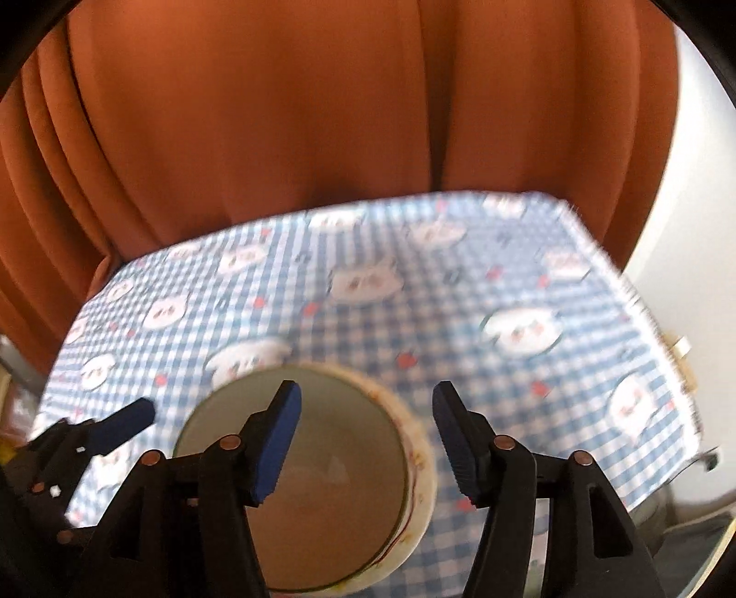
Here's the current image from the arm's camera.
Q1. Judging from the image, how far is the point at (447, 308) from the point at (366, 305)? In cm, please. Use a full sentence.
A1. The Euclidean distance from the point at (447, 308) to the point at (366, 305) measures 10.2 cm.

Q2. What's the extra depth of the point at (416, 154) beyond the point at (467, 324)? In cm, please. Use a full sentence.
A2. Relative to the point at (467, 324), the point at (416, 154) is further back by 11.6 cm.

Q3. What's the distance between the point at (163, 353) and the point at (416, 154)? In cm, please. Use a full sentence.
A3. The segment joining the point at (163, 353) and the point at (416, 154) has a length of 52.1 cm.

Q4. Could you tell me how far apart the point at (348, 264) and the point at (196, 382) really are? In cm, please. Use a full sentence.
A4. Taking depth into account, the point at (348, 264) and the point at (196, 382) are 27.0 cm apart.

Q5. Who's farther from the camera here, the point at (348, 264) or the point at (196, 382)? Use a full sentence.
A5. Between the point at (348, 264) and the point at (196, 382), the one lying at greater depth is the point at (348, 264).

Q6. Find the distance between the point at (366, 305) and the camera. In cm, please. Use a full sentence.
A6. Measured from the camera, the point at (366, 305) is 35.7 cm away.

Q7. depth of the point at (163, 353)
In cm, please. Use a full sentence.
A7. The photo places the point at (163, 353) at a depth of 33.0 cm.

